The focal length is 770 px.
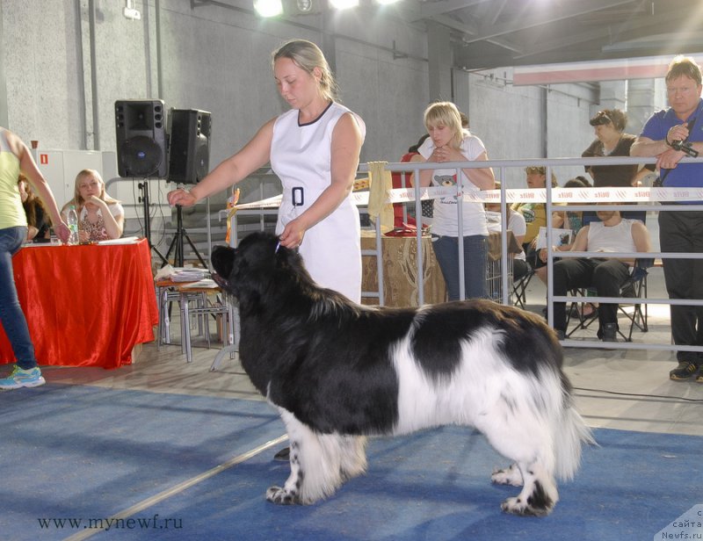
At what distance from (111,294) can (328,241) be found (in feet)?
9.42

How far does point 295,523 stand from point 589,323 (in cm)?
441

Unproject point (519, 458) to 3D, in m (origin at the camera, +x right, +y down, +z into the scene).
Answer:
(0.59, 0.65, 2.67)

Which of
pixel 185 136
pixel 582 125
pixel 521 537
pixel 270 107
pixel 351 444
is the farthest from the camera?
pixel 582 125

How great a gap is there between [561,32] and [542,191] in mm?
13709

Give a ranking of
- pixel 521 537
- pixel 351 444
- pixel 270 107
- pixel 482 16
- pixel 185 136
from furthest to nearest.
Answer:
pixel 482 16 → pixel 270 107 → pixel 185 136 → pixel 351 444 → pixel 521 537

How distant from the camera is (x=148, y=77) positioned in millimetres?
10242

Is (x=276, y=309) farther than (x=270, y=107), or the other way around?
(x=270, y=107)

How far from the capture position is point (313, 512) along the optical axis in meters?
2.86

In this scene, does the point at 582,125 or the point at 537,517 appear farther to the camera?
the point at 582,125

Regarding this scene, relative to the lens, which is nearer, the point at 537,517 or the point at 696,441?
the point at 537,517

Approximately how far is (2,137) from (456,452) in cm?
340

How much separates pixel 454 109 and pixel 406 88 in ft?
39.5

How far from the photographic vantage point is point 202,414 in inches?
170

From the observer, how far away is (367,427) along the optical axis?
2.78m

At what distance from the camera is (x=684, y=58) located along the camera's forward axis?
4520 millimetres

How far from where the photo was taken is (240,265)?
2834mm

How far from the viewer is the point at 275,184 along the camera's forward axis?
1262cm

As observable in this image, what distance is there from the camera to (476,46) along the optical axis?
17.9 meters

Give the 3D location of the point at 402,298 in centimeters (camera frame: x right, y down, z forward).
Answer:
(38, 20, 567)

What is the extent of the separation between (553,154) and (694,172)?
20.3 metres

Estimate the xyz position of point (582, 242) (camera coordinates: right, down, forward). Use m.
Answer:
(1.87, -0.22, 6.21)

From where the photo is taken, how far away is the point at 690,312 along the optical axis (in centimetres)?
475
